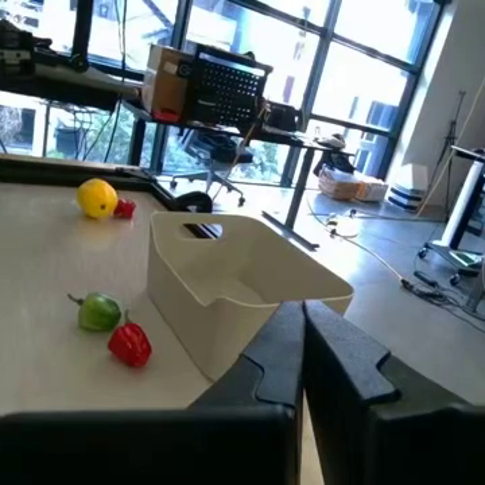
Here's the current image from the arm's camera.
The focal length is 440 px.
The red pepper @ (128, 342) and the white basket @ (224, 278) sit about 19.7 centimetres from each other.
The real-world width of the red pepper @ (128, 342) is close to 3.5 centimetres.
